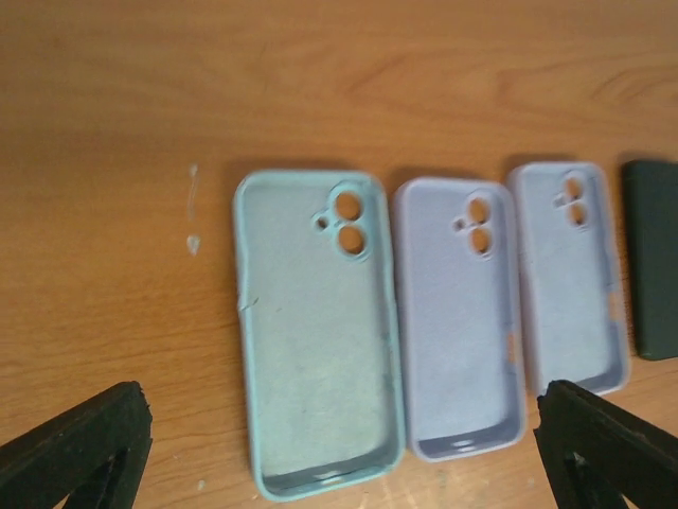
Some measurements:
1. Measure the width of the empty teal phone case from the image. A rough figure will do. Tell me briefly.
The physical width of the empty teal phone case comes out to 81mm.
2. The empty teal phone case: how long? A rough figure will do. Tell me briefly.
The length of the empty teal phone case is about 156mm.
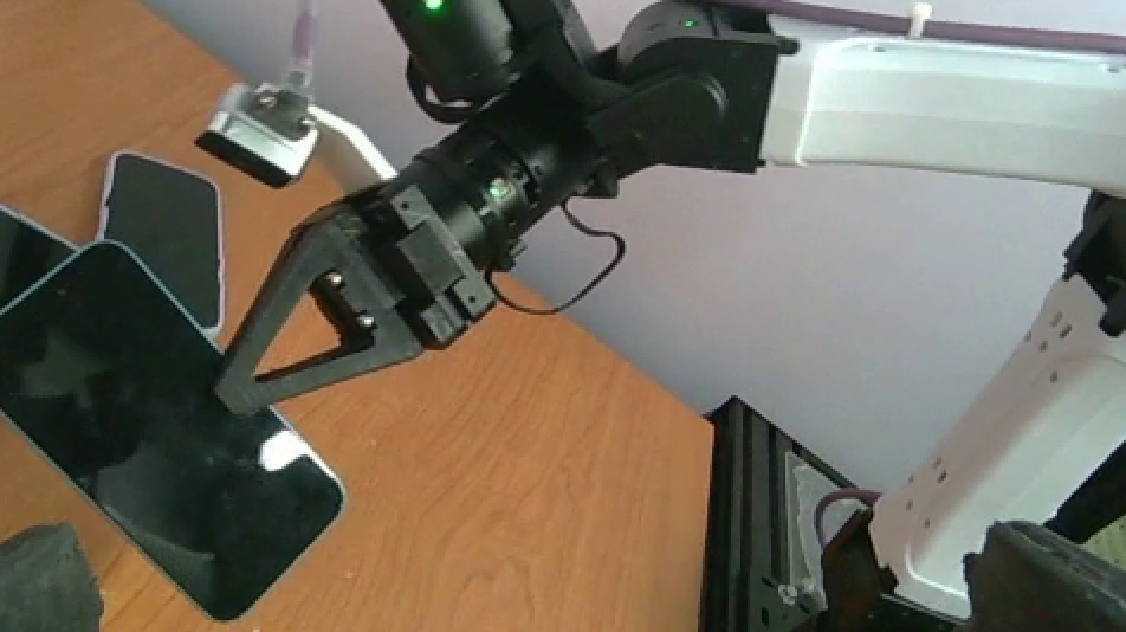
3. The cased phone: how long? A rough figure will do. Tell me briefly.
The length of the cased phone is about 142mm.
